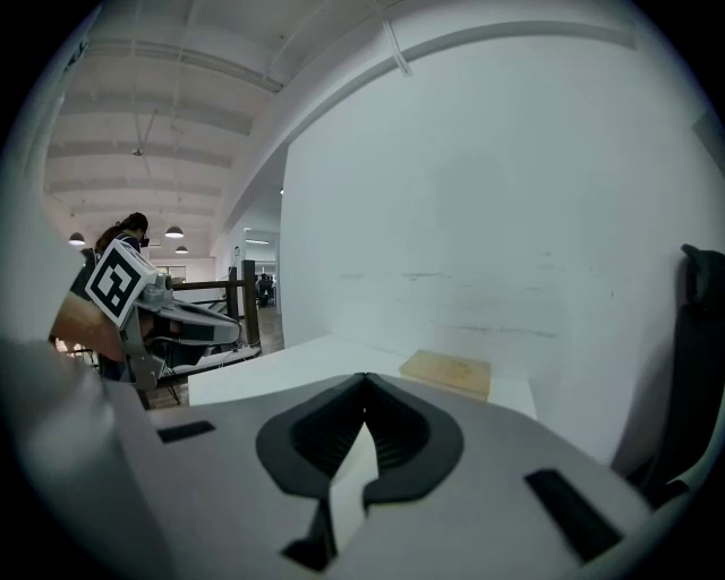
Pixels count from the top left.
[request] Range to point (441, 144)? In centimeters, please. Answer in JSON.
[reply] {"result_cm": 44.6}
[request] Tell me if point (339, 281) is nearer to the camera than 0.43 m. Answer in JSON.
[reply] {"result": false}
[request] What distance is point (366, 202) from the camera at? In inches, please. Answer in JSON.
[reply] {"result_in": 25.6}
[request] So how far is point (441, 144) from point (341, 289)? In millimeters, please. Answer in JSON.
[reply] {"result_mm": 689}
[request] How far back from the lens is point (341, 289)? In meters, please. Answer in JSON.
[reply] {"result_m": 0.762}
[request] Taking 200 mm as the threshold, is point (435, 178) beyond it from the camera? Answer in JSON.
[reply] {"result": true}
